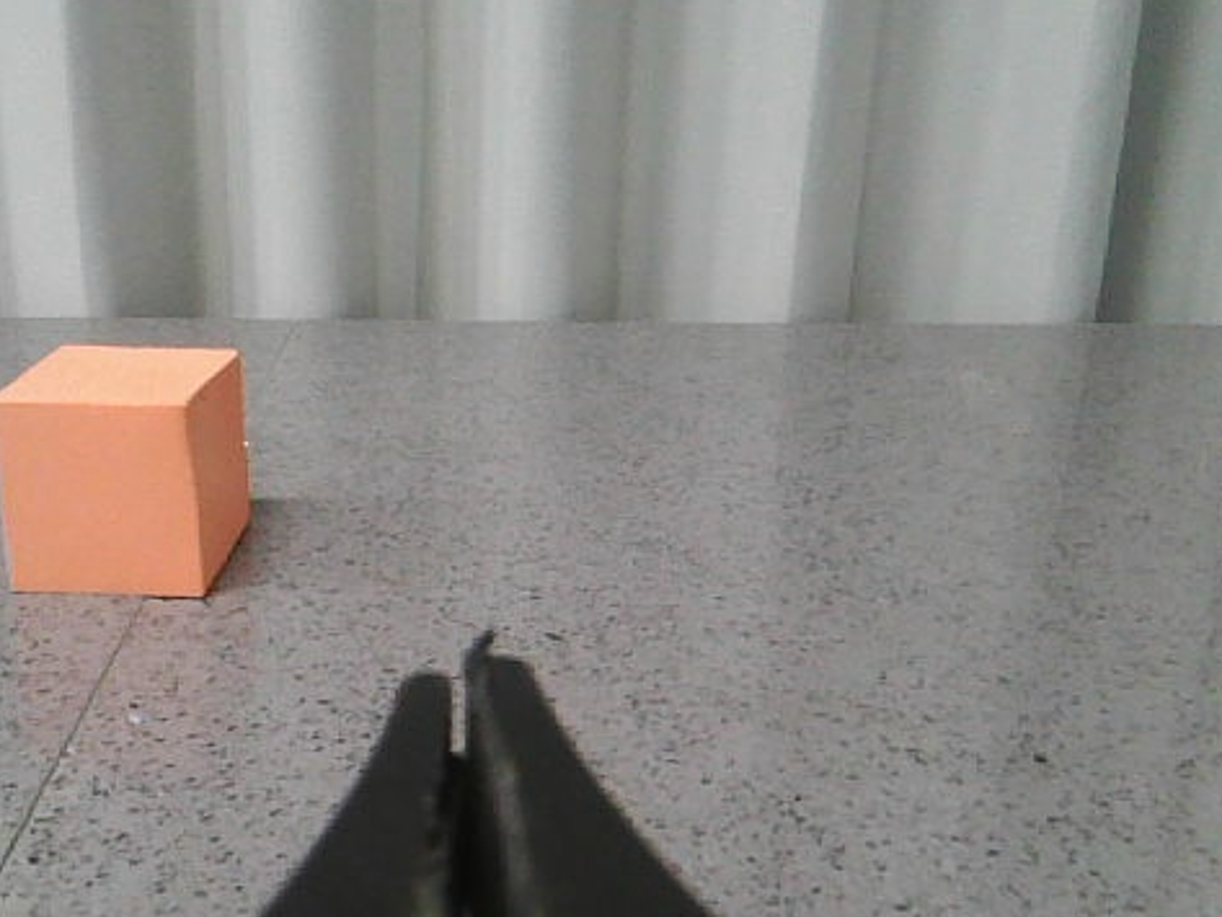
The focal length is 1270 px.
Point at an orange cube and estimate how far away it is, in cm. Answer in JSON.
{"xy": [120, 471], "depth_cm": 37.9}
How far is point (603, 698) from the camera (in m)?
0.34
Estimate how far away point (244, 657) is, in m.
0.35
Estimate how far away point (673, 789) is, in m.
0.30
